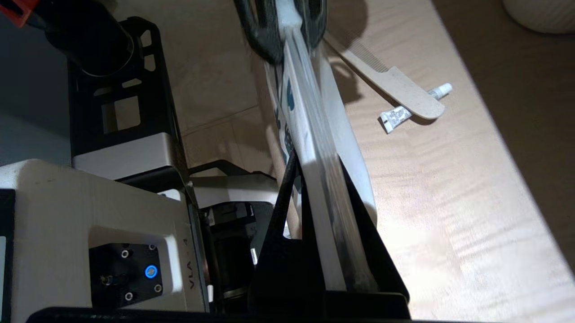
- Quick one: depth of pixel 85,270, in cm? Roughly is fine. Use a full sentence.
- Pixel 85,270 is at a depth of 19cm.
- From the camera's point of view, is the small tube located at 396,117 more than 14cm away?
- Yes.
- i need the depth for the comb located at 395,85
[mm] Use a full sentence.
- The z-distance from the camera to the comb located at 395,85 is 276mm.
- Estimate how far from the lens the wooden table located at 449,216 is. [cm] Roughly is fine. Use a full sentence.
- The wooden table located at 449,216 is at a depth of 25cm.
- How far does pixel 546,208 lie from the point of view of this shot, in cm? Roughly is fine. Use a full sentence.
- Relative to the camera, pixel 546,208 sits at a depth of 24cm.
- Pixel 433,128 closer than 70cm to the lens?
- Yes.
